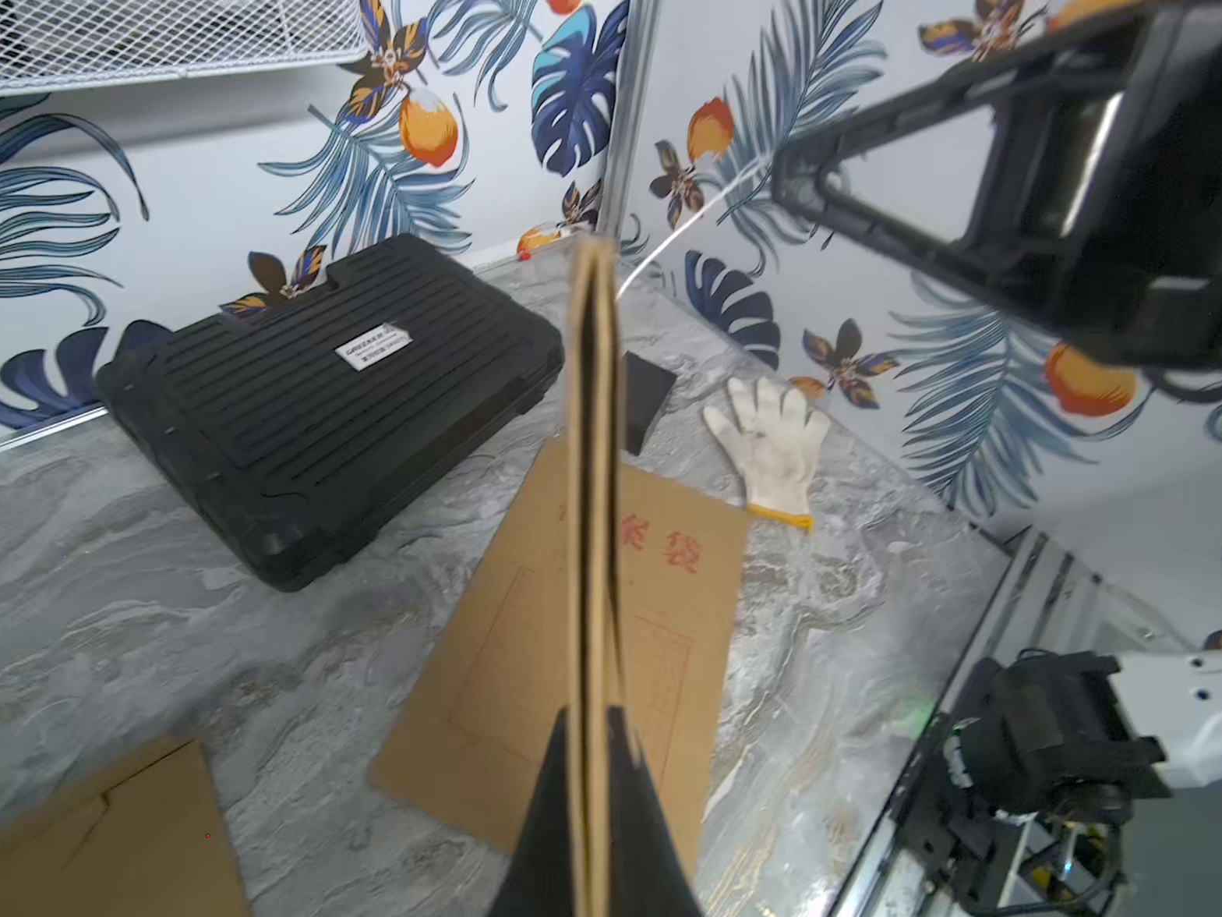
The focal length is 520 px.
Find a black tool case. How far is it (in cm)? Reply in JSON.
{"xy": [300, 414], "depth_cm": 46.3}
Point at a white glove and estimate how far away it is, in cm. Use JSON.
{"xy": [773, 446], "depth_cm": 63.0}
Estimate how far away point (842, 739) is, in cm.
44.1
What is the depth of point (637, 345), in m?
0.723
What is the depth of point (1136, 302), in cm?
12.5
